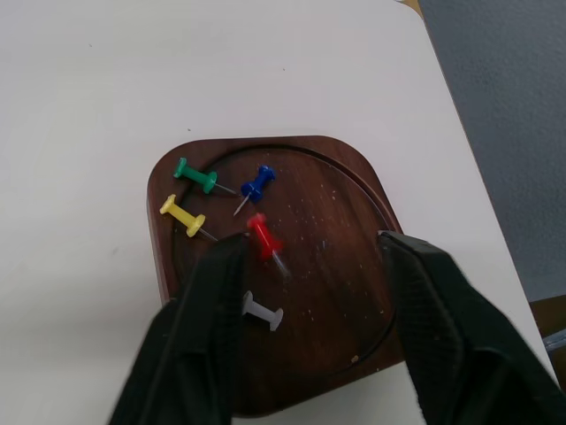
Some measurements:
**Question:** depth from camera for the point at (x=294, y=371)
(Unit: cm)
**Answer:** 11.1

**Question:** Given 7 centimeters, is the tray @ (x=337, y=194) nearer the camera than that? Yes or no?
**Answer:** No

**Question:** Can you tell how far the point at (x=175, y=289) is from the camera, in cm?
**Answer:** 10.9

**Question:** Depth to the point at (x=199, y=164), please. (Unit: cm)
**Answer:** 13.4

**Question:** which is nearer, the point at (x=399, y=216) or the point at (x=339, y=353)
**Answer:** point at (x=339, y=353)

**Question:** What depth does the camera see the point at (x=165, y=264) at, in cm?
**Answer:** 11.2

